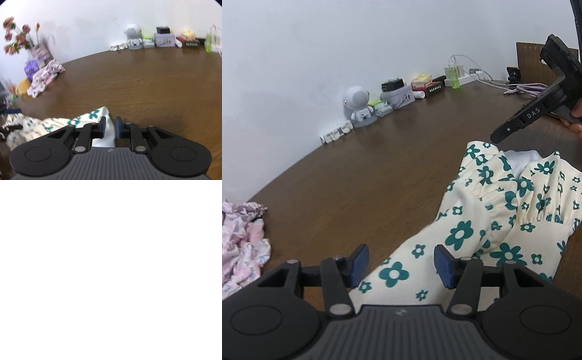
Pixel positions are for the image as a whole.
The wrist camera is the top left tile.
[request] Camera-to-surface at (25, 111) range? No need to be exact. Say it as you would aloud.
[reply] Thirty-four centimetres.
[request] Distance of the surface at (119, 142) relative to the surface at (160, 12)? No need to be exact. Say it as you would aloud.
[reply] Sixty centimetres.
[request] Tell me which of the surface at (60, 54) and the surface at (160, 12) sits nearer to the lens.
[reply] The surface at (160, 12).
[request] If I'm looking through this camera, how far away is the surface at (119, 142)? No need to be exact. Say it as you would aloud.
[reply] Fourteen centimetres.
